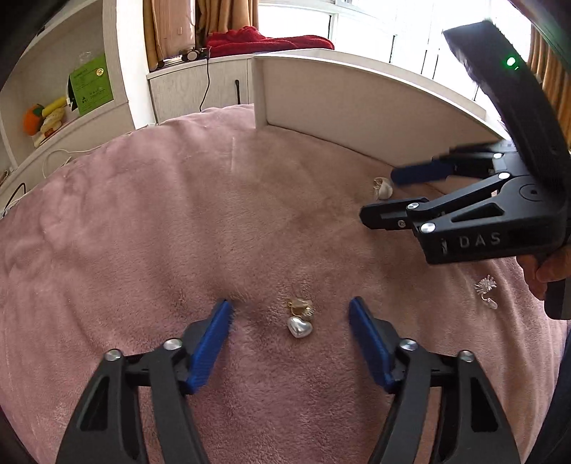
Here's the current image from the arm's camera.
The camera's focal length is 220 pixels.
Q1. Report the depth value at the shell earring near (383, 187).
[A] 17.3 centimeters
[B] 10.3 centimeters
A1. A

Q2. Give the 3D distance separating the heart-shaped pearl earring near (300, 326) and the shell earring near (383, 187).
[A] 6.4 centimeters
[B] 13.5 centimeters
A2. B

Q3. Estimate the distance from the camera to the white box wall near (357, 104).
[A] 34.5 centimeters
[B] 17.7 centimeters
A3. B

